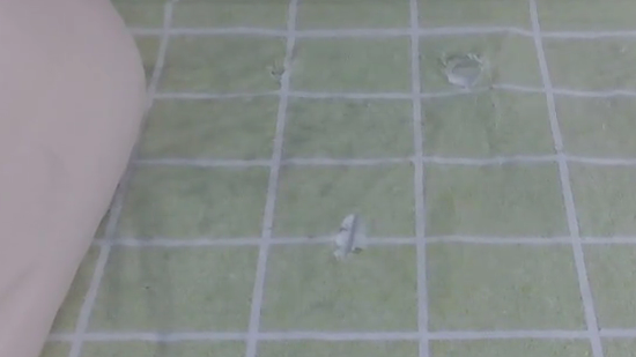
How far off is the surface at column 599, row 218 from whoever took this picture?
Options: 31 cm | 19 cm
31 cm
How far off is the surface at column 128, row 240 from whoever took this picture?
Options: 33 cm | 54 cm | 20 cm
33 cm
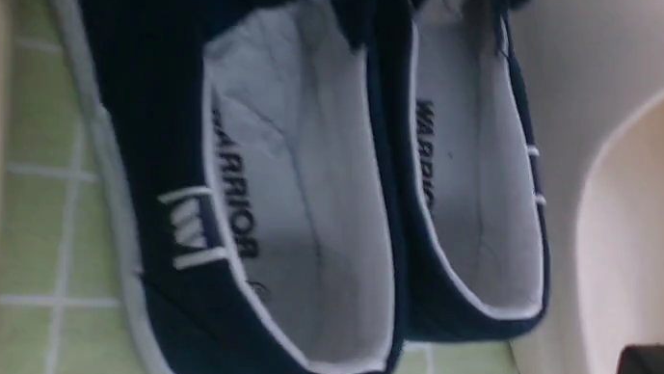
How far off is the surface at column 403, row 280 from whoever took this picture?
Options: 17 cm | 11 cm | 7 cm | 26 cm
26 cm
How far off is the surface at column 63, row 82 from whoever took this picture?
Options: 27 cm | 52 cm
27 cm
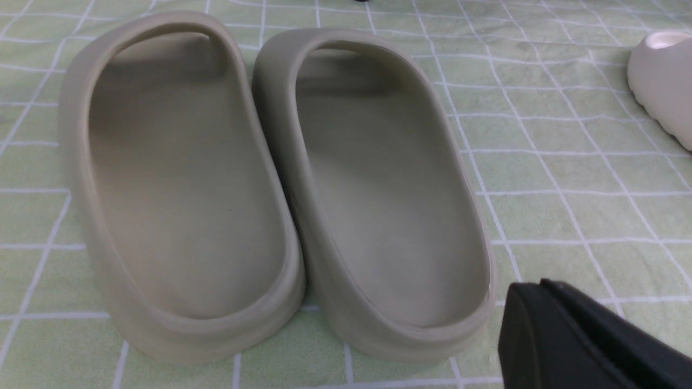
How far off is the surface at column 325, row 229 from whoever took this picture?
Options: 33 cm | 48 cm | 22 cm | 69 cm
22 cm
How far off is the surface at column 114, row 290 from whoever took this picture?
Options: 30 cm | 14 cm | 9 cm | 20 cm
20 cm
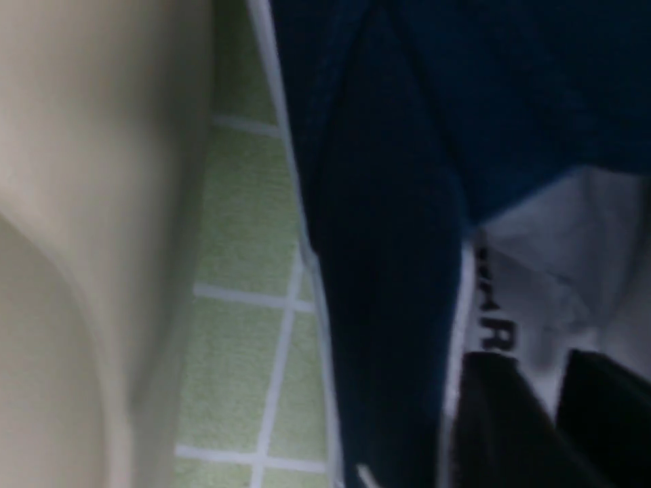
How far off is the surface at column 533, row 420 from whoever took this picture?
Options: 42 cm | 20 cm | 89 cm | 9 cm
9 cm
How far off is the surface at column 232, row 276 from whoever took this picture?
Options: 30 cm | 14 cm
14 cm
